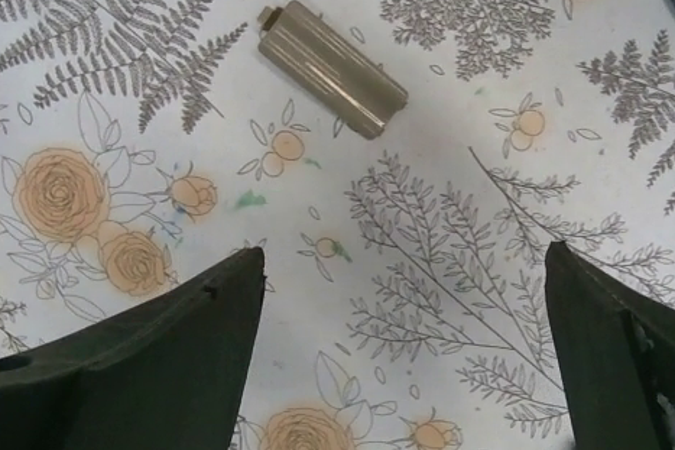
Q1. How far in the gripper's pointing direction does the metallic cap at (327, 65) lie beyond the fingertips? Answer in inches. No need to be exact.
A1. Close to 4 inches.

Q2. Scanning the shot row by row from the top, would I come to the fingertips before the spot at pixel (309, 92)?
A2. No.

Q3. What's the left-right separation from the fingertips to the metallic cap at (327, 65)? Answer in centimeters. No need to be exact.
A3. Probably 3 centimeters to the left.

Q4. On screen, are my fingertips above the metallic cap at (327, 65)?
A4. No.

